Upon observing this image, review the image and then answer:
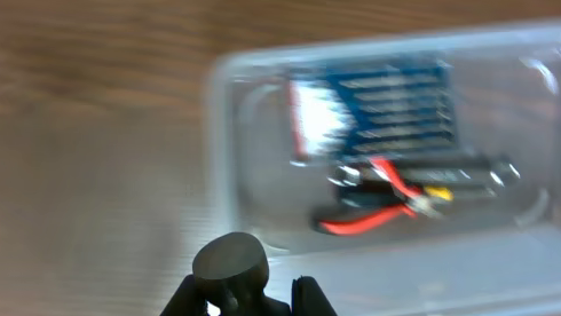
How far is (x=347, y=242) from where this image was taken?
1.095 feet

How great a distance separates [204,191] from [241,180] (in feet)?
0.105

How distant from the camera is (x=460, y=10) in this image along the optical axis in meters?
0.311

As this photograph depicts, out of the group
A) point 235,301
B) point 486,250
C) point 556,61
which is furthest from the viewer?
point 486,250

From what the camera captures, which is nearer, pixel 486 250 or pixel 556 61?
pixel 556 61

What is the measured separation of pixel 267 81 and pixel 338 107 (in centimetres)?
5.9

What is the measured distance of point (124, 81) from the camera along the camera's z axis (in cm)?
28.2

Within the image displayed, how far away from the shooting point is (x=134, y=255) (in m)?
0.308

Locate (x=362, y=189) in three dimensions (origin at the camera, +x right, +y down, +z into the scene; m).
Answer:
(0.067, 0.026, 0.311)

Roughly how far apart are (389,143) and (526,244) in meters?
0.180

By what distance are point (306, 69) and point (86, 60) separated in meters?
0.170

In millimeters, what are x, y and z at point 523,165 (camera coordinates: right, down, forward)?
(216, 7, 344)

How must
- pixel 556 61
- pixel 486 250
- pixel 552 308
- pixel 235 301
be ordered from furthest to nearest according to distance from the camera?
pixel 552 308 → pixel 486 250 → pixel 556 61 → pixel 235 301

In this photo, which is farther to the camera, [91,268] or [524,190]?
[524,190]

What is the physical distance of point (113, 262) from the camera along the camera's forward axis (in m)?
0.306

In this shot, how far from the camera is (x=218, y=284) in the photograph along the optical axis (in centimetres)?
7.8

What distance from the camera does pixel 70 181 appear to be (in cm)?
28.9

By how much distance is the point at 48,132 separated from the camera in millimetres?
280

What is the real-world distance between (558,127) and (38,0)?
440mm

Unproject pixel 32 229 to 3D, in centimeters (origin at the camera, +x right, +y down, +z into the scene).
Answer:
(-20.5, 5.9, 29.1)

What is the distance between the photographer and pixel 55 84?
0.275 m

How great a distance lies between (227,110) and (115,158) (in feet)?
0.323
